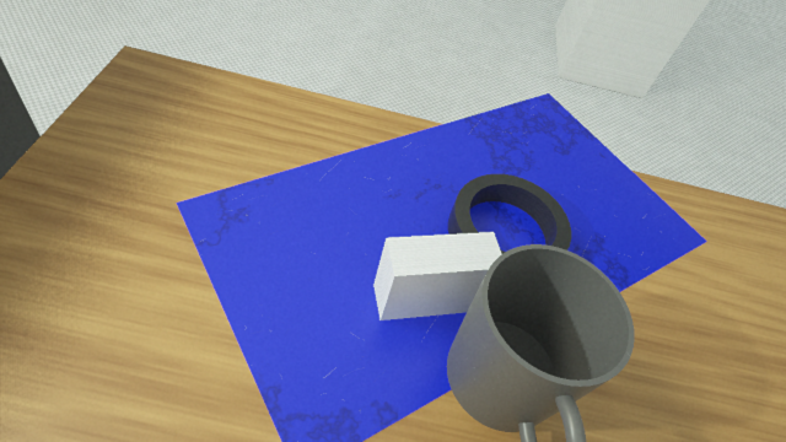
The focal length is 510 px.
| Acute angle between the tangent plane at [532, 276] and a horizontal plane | 88° |
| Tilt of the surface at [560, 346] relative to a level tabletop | 87° |
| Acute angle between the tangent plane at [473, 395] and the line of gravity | 3° |
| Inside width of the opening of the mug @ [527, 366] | 0.08 m |
